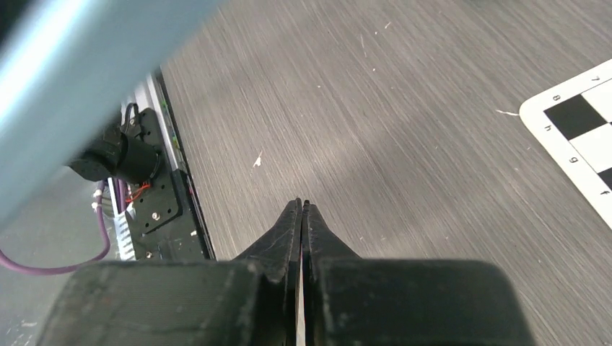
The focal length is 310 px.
From where the camera sits, does the spot at pixel (504, 264) lie nearer than the spot at pixel (167, 151)? Answer yes or no.

yes

What depth does the camera see the spot at pixel (17, 294) at? A rough figure will do. Reply in plain English.

Estimated at 49 cm.

Depth reading at the spot at pixel (323, 60)? A rough figure will do. Reply in plain English.

About 42 cm from the camera.

Please tell me the depth of the spot at pixel (91, 162) as seen from the camera. A rough figure will do. Reply in plain English.

It's about 36 cm away.

Find the real distance, not the image one, between the spot at pixel (323, 60) and the spot at pixel (167, 151). A rough figure will do. Reply in plain English.

That's roughly 26 cm.

What's the z-distance of the spot at pixel (547, 50) from the camera? A rough figure will do. Reply in plain English.

Around 33 cm.

How far from the camera would you say the spot at pixel (501, 217) is? A rough figure will do. Reply in plain English.

Roughly 30 cm.

